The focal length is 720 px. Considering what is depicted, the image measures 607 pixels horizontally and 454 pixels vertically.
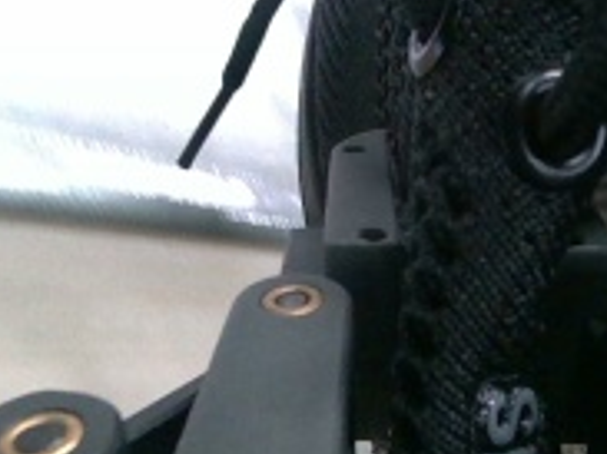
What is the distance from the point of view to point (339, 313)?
0.077 meters

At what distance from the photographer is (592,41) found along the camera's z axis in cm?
6.6

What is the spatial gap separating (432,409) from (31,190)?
37.5 centimetres

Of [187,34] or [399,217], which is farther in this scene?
[187,34]

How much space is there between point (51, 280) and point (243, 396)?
1.110 feet

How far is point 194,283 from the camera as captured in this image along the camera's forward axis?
17.23 inches

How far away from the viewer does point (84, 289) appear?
1.277ft

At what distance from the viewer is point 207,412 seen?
2.53 inches

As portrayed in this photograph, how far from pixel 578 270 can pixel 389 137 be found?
0.037m

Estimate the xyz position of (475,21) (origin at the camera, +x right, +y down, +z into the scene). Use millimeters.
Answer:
(19, -23, 78)

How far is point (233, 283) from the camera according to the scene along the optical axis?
45.7 cm

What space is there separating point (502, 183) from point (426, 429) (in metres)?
0.028

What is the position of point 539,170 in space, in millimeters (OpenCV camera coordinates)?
(25, -6, 73)

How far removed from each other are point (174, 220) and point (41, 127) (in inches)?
3.72

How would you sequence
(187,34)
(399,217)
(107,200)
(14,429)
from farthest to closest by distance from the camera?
(187,34) → (107,200) → (399,217) → (14,429)

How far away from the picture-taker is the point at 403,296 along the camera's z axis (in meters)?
0.083

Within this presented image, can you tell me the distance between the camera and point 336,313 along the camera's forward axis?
7.7cm

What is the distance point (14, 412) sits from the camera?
66 mm

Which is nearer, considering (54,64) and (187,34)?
(54,64)

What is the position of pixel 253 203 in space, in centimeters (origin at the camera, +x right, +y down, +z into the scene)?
(-3.4, -1.7, 52.2)

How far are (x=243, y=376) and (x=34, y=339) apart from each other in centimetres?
31.1

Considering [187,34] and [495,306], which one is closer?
[495,306]

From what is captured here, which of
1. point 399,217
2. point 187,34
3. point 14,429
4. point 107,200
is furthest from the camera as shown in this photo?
point 187,34
